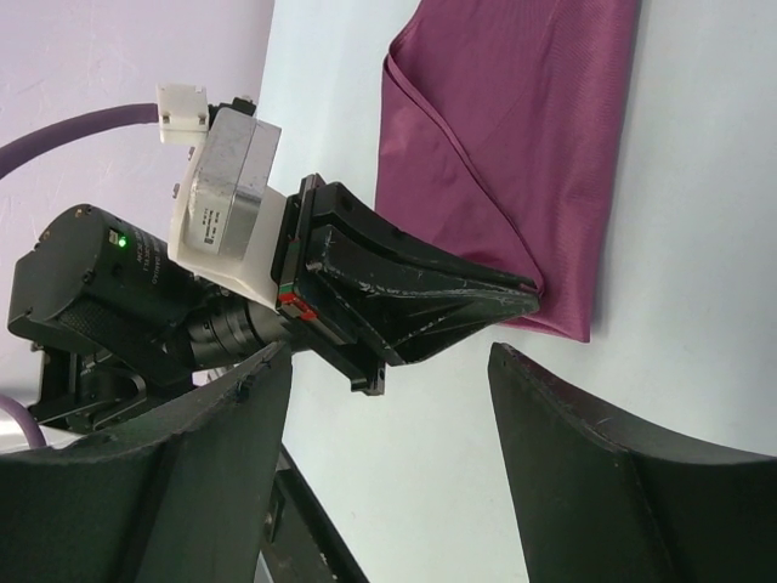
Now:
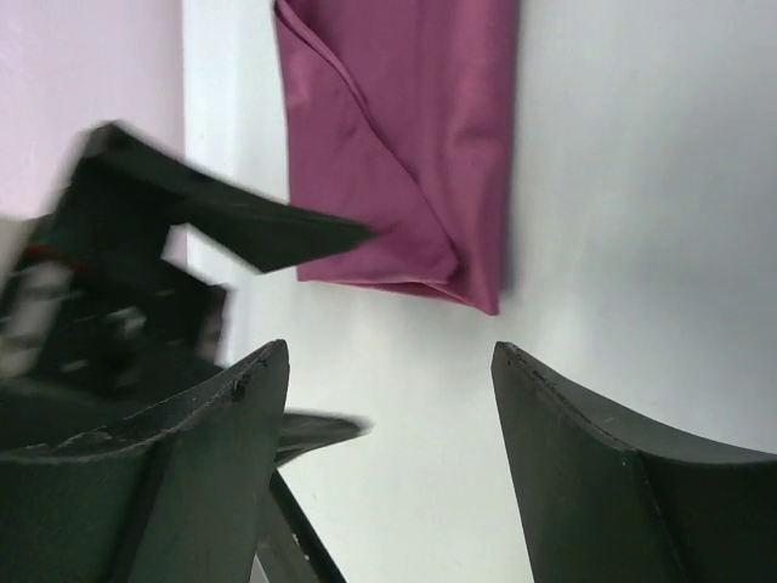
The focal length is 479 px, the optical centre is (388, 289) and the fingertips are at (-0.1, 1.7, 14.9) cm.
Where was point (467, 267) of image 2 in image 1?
[560, 301]
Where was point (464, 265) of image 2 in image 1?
[556, 299]
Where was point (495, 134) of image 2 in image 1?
[598, 196]
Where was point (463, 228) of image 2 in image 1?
[561, 271]
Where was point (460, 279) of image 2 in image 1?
[550, 311]
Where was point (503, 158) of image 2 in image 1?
[602, 216]
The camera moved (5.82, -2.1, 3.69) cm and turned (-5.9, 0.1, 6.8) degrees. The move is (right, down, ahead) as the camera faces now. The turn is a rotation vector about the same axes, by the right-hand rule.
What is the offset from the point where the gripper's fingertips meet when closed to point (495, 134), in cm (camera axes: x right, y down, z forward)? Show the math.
In image 1: (598, 196)
Lens distortion: small
Corrected for the turn = (598, 196) rotated by (5.9, -0.1, -6.8) degrees = (587, 119)
Shift in x = 587 - 495 = 92 px
Pixels from centre = 587 - 388 = 199 px
Depth = (focal length * move right - pixels from centre * move ahead) / shift = (479 * 5.82 - 199 * 3.69) / 92 = (2787.78 - 734.31) / 92 = 2053.47 / 92 = 22.3 cm
Right of the camera = (x - centre x) * depth / focal length = (495 - 388) * 22.3 / 479 = 5.0 cm
Down from the camera = (y - centre y) * depth / focal length = (134 - 289) * 22.3 / 479 = -7.2 cm
Offset = (right, down, depth) - fingertips = (5.0, -7.2, 22.3) - (-0.1, 1.7, 14.9) = (5.1, -8.9, 7.4) cm
Between the fingers? no
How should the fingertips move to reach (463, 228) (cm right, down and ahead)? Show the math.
In image 1: (561, 271)
Lens distortion: small
Corrected for the turn = (561, 271) rotated by (5.9, -0.1, -6.8) degrees = (556, 201)
Shift in x = 556 - 463 = 93 px
Pixels from centre = 556 - 388 = 168 px
Depth = (focal length * move right - pixels from centre * move ahead) / shift = (479 * 5.82 - 168 * 3.69) / 93 = (2787.78 - 619.92) / 93 = 2167.86 / 93 = 23.3 cm
Right of the camera = (x - centre x) * depth / focal length = (463 - 388) * 23.3 / 479 = 3.6 cm
Down from the camera = (y - centre y) * depth / focal length = (228 - 289) * 23.3 / 479 = -3.0 cm
Offset = (right, down, depth) - fingertips = (3.6, -3.0, 23.3) - (-0.1, 1.7, 14.9) = (3.7, -4.7, 8.4) cm
Between the fingers? no
